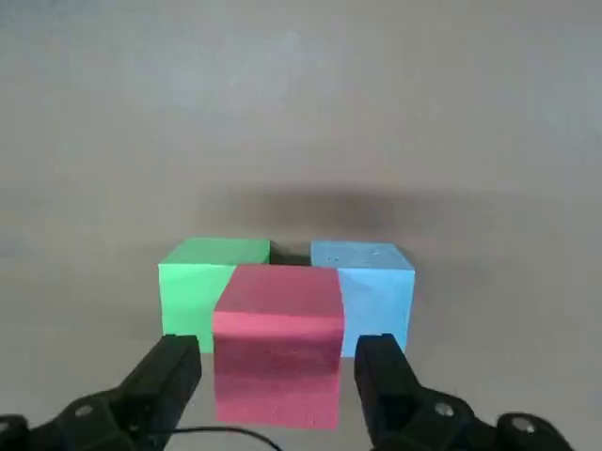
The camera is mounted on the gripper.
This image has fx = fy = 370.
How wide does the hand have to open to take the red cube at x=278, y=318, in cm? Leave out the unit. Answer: 5.7
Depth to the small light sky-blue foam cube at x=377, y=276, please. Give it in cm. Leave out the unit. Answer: 21.8
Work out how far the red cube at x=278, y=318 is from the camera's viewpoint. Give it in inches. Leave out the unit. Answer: 6.3
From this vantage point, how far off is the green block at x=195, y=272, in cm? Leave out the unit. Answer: 21.8
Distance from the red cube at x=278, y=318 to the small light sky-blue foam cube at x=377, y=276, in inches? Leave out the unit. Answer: 3.1
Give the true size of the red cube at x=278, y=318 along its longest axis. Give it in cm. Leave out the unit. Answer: 8.1
